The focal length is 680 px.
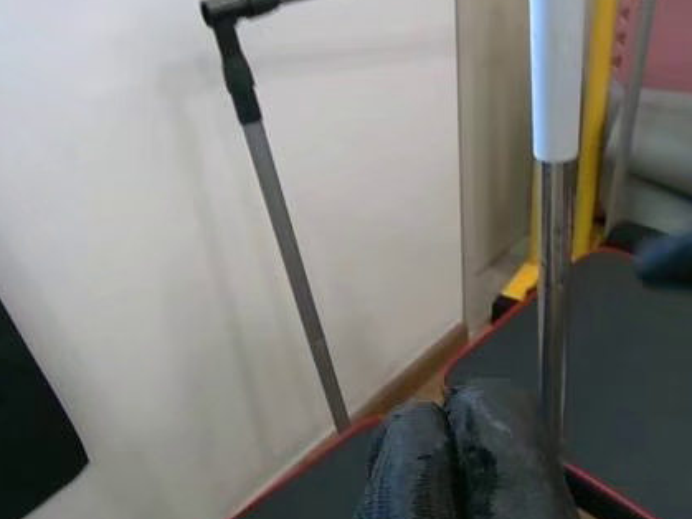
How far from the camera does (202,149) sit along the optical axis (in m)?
0.733

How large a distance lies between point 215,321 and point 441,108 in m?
0.448

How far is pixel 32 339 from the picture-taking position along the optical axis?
2.152ft

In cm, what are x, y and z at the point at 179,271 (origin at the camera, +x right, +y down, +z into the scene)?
(-18.3, 1.5, 76.4)

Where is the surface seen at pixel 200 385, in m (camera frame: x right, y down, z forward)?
(-0.177, 0.156, 0.835)

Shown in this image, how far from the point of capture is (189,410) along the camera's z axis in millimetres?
833

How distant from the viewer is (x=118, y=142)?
0.668m

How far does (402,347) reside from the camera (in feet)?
3.617

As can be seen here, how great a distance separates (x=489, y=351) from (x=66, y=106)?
44.3cm

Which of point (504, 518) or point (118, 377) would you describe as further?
point (118, 377)

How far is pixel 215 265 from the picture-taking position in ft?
2.611

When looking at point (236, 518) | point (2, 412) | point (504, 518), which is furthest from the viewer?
point (2, 412)

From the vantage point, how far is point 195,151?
729 millimetres

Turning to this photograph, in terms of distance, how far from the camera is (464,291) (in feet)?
3.873

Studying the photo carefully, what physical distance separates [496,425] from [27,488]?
70.4 centimetres

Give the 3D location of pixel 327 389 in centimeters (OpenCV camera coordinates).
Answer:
(-2.0, 15.2, 78.4)

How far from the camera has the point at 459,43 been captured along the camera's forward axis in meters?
0.967

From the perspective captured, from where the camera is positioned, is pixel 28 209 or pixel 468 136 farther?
pixel 468 136

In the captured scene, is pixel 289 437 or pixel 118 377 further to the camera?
pixel 289 437

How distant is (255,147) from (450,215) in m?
0.481

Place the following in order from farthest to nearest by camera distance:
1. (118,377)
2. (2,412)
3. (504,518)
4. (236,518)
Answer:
1. (118,377)
2. (2,412)
3. (236,518)
4. (504,518)

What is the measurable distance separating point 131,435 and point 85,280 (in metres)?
0.207

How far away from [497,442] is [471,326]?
1.175 metres
